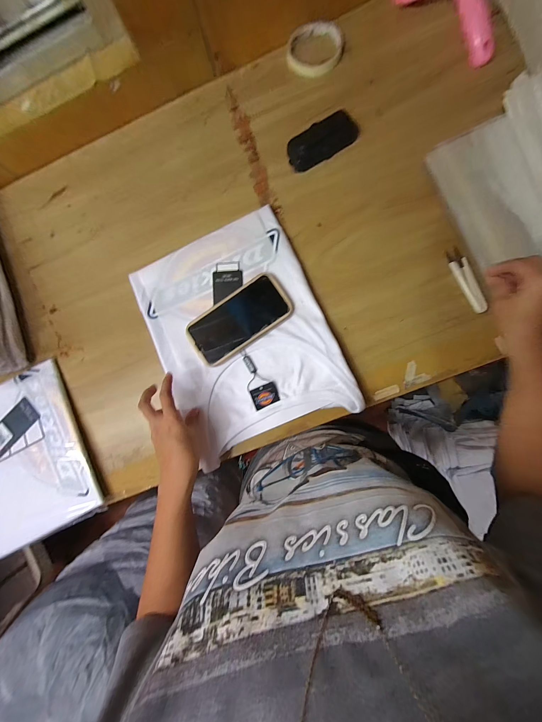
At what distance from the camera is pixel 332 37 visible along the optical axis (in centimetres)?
42.4

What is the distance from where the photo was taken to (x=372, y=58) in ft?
1.393

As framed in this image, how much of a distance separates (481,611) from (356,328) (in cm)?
31.9

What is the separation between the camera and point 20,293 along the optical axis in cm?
47.6

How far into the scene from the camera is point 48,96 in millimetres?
419

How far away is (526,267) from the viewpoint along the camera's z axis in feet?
0.923

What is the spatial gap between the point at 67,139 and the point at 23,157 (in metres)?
0.086

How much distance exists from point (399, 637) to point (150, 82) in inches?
28.27

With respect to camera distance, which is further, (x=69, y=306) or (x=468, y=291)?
(x=69, y=306)

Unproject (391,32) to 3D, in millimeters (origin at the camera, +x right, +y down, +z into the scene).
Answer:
(195, -532, 424)

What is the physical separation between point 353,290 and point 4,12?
2.014 feet

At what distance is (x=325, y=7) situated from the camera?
42.9 centimetres

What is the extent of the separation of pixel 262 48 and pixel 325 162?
23.3cm

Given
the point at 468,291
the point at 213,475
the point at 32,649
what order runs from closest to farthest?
the point at 468,291 < the point at 32,649 < the point at 213,475

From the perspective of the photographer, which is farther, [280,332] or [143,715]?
[280,332]

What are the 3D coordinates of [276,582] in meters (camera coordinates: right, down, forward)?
(0.004, 0.156, 0.185)

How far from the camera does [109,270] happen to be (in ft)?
1.483

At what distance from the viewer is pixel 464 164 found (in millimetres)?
387

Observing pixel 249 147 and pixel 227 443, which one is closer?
pixel 227 443

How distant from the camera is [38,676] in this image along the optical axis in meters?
0.478

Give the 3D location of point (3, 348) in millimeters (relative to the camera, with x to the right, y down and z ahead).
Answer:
(-439, -21, 430)

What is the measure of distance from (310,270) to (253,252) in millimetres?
95

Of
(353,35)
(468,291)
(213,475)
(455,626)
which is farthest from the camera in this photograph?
(213,475)
